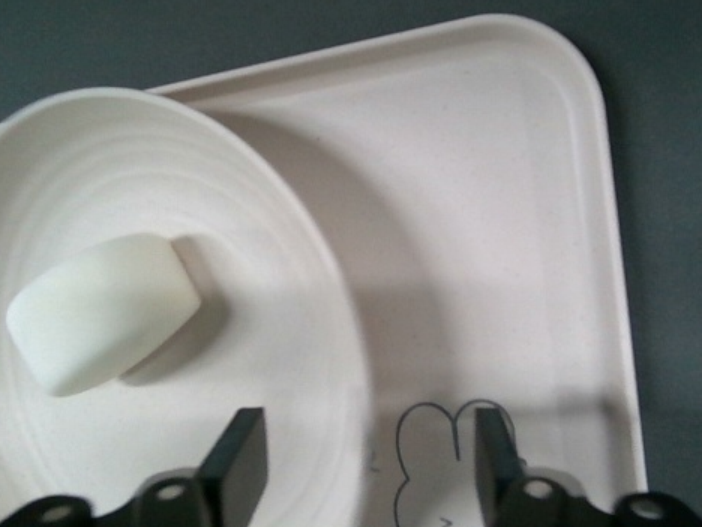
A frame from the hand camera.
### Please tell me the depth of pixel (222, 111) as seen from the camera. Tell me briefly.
Looks like 223mm.

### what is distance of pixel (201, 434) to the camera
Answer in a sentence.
Its depth is about 239mm.

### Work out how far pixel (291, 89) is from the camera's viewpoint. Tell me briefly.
Estimated at 212mm.

